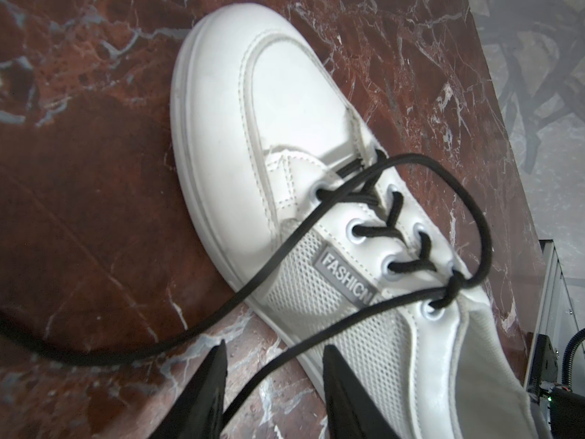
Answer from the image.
The way the knot at (457, 281) must go, vertically in the frame, to land at the shoe at (272, 139) is up.
If the shoe at (272, 139) were picked up and set down at the knot at (457, 281), it would have traveled across the image to the right.
